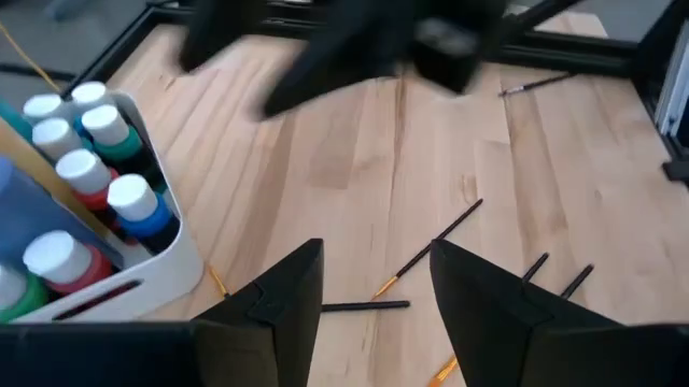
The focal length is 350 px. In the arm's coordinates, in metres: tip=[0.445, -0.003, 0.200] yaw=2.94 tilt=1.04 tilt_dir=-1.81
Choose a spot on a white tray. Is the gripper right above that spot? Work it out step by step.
White tray: at (162, 268)
Spot straight below the gripper: below the picture
Offset right in the picture ≈ -0.139 m
Offset up in the picture ≈ 0.065 m
Picture right, in the arm's axes = (cos(yaw), sin(yaw)) = (cos(2.94), sin(2.94)) = (-0.980, 0.200)
Picture up, in the arm's axes = (-sin(yaw), cos(yaw)) = (-0.200, -0.980)
Move = offset right · picture right + offset up · picture up = -0.139 · (-0.980, 0.200) + 0.065 · (-0.200, -0.980) = (0.123, -0.092) m
Target = tip + move = (0.445, -0.003) + (0.123, -0.092) = (0.568, -0.095) m
Distance to move = √(0.123² + (-0.092)²) = 0.154 m
Lined up (within 0.02 m)? 0.154 ≥ 0.02, so no
